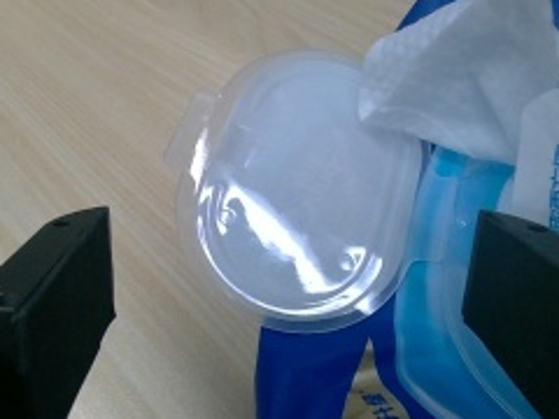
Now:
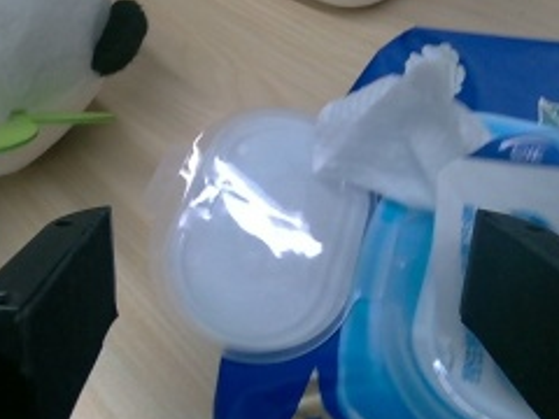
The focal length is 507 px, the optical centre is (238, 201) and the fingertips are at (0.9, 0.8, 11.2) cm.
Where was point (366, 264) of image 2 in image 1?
[422, 222]
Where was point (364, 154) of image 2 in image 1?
[421, 97]
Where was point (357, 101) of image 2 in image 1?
[416, 33]
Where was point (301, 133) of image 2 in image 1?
[343, 78]
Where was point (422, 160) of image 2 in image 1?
[493, 100]
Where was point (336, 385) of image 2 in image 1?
[395, 357]
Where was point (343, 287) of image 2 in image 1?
[397, 248]
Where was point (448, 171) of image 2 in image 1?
[537, 105]
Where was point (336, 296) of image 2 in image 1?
[389, 258]
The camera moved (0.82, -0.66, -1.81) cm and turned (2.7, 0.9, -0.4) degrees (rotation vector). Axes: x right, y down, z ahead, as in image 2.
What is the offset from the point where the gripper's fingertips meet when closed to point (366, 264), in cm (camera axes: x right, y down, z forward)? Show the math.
Same point in image 1: (422, 222)
Lens distortion: small
With the camera's turn undone = (422, 222) rotated by (-2.7, -0.9, 0.4) degrees = (413, 247)
Disparity in x = 413 - 366 = 47 px
Pixels from centre = 413 - 238 = 175 px
Depth = (focal length · move right - pixels from centre · move ahead) / disparity = (507 · 0.82 - 175 · (-1.81)) / 47 = (415.74 - (-316.75)) / 47 = 732.49 / 47 = 15.6 cm
Right of the camera = (x - centre x) · depth / focal length = (366 - 238) · 15.6 / 507 = 3.9 cm
Down from the camera = (y - centre y) · depth / focal length = (264 - 201) · 15.6 / 507 = 1.9 cm
From the fingertips = (right, down, depth) - fingertips = (3.9, 1.9, 15.6) - (0.9, 0.8, 11.2) = (3.0, 1.1, 4.4) cm
If I closed now, would that point be between the fingertips? no
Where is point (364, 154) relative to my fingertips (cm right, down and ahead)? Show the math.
Same point in image 1: (421, 97)
Lens distortion: small
With the camera's turn undone = (421, 97) rotated by (-2.7, -0.9, 0.4) degrees = (411, 123)
Disparity in x = 411 - 364 = 47 px
Pixels from centre = 411 - 238 = 173 px
Depth = (focal length · move right - pixels from centre · move ahead) / disparity = (507 · 0.82 - 173 · (-1.81)) / 47 = (415.74 - (-313.13)) / 47 = 728.87 / 47 = 15.5 cm
Right of the camera = (x - centre x) · depth / focal length = (364 - 238) · 15.5 / 507 = 3.9 cm
Down from the camera = (y - centre y) · depth / focal length = (154 - 201) · 15.5 / 507 = -1.4 cm
From the fingertips = (right, down, depth) - fingertips = (3.9, -1.4, 15.5) - (0.9, 0.8, 11.2) = (3.0, -2.2, 4.3) cm
If I closed now, would that point be between the fingertips? no
